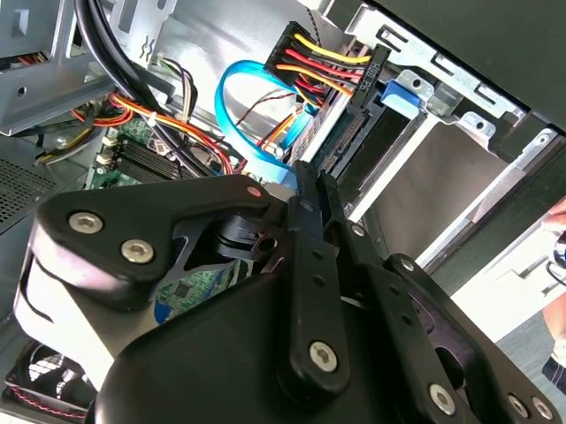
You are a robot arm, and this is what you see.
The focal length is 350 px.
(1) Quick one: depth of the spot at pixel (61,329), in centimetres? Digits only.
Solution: 7.5
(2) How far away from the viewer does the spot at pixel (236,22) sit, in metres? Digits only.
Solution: 0.282
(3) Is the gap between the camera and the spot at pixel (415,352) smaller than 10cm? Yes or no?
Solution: Yes
